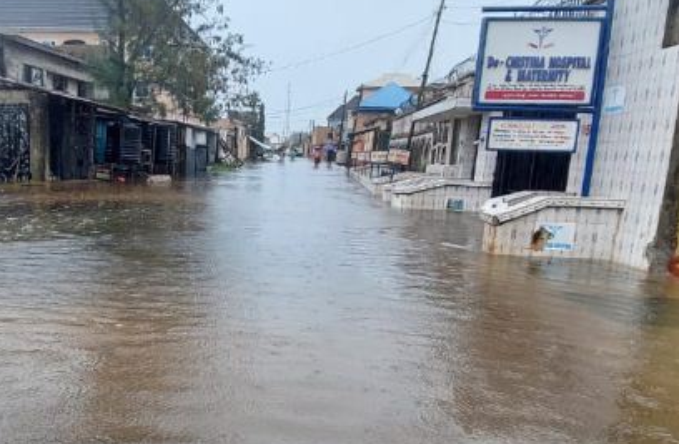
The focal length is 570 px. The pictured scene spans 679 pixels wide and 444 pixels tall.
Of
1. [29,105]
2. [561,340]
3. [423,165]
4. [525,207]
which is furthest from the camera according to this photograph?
[423,165]

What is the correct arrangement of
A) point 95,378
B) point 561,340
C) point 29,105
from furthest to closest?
1. point 29,105
2. point 561,340
3. point 95,378

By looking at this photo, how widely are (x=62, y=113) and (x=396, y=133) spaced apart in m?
16.1

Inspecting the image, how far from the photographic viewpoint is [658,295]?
697 centimetres

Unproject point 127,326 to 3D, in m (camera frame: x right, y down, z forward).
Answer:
(-1.63, 0.80, 4.13)

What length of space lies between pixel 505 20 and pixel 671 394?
7.28 metres

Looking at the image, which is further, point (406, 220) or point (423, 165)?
point (423, 165)

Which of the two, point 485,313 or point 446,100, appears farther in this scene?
point 446,100

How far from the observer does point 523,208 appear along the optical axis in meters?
8.70

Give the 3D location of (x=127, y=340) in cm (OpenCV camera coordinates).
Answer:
(-152, 84, 385)

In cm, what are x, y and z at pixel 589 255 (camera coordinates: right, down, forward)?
(332, 44, 901)

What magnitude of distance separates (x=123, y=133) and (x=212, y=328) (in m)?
19.6

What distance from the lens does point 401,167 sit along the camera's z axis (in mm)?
26950

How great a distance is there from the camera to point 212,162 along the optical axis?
3869 cm

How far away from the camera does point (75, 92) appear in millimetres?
27268

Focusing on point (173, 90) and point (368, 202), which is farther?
point (173, 90)

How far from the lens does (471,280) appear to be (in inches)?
278

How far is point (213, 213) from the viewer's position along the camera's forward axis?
12.0 metres

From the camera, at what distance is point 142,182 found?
2107cm

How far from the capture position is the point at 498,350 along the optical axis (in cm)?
456

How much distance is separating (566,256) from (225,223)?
547 cm

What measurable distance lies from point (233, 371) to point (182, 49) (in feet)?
72.3

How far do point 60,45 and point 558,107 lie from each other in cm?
2975
